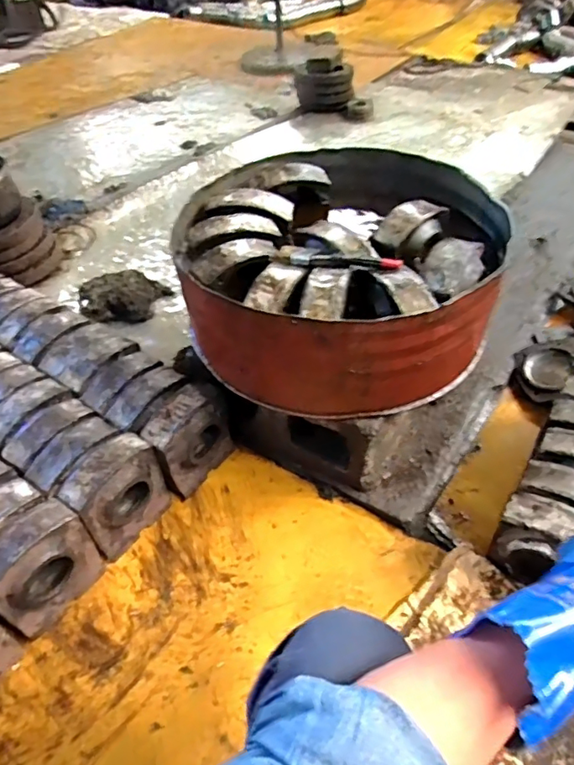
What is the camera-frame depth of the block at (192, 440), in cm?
98.8
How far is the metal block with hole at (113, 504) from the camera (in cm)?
91.1
